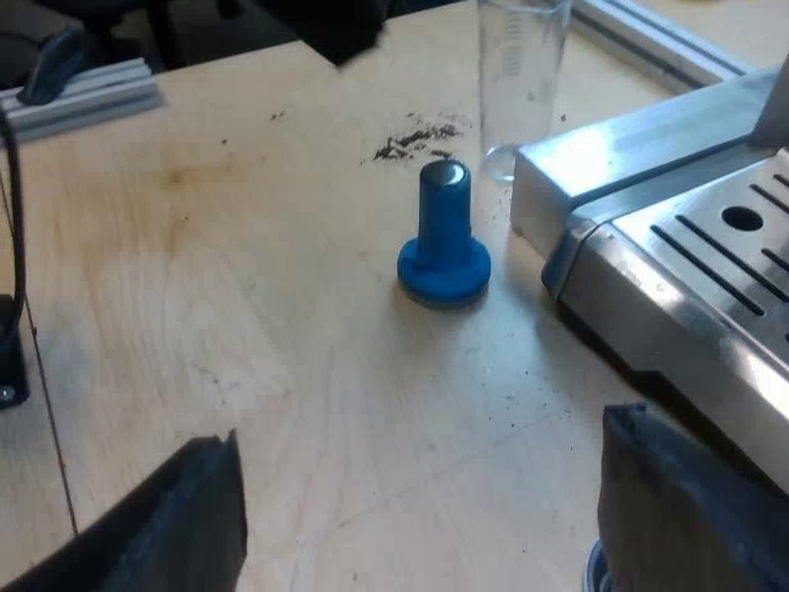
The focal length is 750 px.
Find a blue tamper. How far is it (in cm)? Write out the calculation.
Location: (441, 264)
Endpoints: (443, 160), (443, 307)
Size in the image = 307 - 160 = 147 px
True size ≈ 7.6 cm
Depth = focal length × true size / size in the image = 750 × 7.6 / 147 = 38.8 cm
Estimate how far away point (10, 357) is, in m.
0.365
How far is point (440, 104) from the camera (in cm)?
54.4
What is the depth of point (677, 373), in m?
0.320
